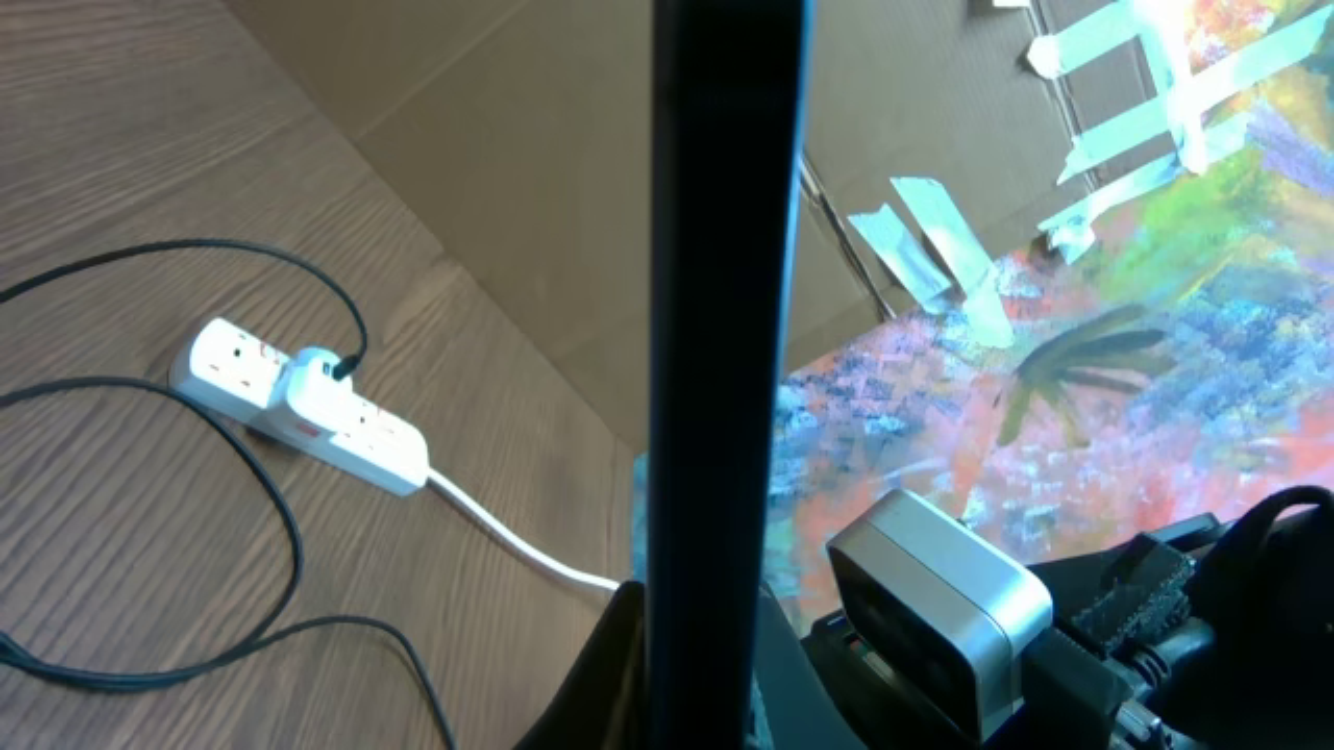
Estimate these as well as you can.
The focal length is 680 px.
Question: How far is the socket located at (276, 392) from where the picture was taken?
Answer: 482 millimetres.

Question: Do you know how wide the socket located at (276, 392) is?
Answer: 74 millimetres.

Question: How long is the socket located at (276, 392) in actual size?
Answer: 202 millimetres.

